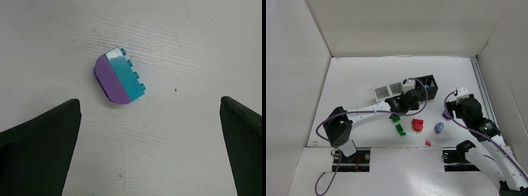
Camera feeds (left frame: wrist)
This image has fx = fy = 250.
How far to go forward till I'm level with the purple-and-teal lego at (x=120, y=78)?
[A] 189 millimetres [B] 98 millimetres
B
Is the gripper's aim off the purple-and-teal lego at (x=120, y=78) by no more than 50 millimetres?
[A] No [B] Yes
A
